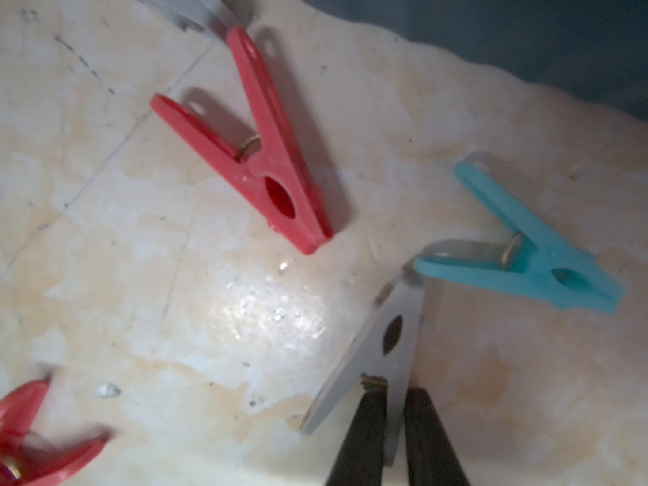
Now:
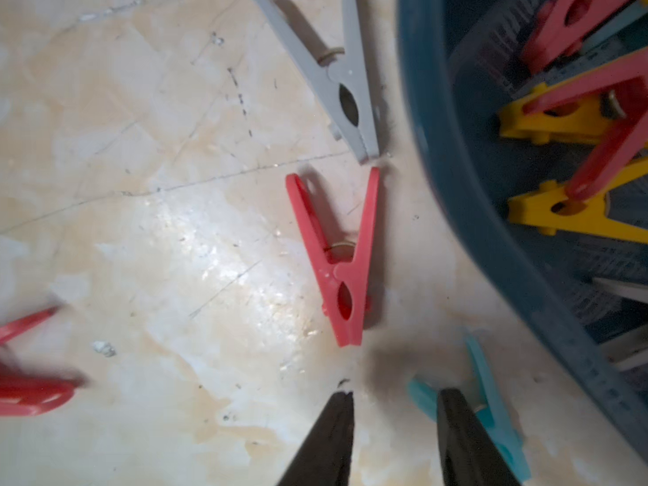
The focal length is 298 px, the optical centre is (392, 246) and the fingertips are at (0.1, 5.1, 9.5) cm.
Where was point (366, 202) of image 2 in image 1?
[238, 66]
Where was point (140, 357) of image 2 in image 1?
[143, 383]
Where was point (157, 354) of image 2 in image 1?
[156, 371]
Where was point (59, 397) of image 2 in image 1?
[88, 454]
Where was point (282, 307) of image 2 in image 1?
[242, 257]
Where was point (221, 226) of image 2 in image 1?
[139, 206]
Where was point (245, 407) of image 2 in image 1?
[264, 383]
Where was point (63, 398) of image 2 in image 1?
[92, 454]
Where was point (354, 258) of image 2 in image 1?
[263, 142]
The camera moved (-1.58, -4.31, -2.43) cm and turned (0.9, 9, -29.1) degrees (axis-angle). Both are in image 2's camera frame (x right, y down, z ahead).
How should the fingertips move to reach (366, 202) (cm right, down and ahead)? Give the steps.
Match in image 1: (238, 66)
Lens distortion: small
With the camera's turn undone = (238, 66) rotated by (-0.9, -9, 29.1) degrees = (295, -7)
Disparity in y = -7 - 202 = -209 px
Pixels from centre = -7 - 246 = -253 px
Depth = (focal length * move down - pixels from centre * move ahead) / disparity = (298 * (-4.31) - (-253) * (-2.43)) / (-209) = (-1284.38 - 614.79) / (-209) = -1899.17 / (-209) = 9.1 cm
Right of the camera = (x - centre x) * depth / focal length = (366 - 392) * 9.1 / 298 = -0.8 cm
Down from the camera = (y - centre y) * depth / focal length = (202 - 246) * 9.1 / 298 = -1.3 cm
Offset = (right, down, depth) - fingertips = (-0.8, -1.3, 9.1) - (0.1, 5.1, 9.5) = (-0.9, -6.4, -0.4) cm
Would closing now pinch that exact spot? no
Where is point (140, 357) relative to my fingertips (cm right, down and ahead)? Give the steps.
Match in image 1: (143, 383)
Lens distortion: small
With the camera's turn undone = (143, 383) rotated by (-0.9, -9, 29.1) degrees = (4, 236)
Disparity in x = 4 - 140 = -136 px
Pixels from centre = 4 - 392 = -388 px
Depth = (focal length * move right - pixels from centre * move ahead) / disparity = (298 * (-1.58) - (-388) * (-2.43)) / (-136) = (-470.84 - 942.84) / (-136) = -1413.68 / (-136) = 10.4 cm
Right of the camera ≈ -8.8 cm
Down from the camera ≈ 3.7 cm
Offset = (right, down, depth) - fingertips = (-8.8, 3.7, 10.4) - (0.1, 5.1, 9.5) = (-8.9, -1.4, 0.9) cm
Would closing now pinch that exact spot? no
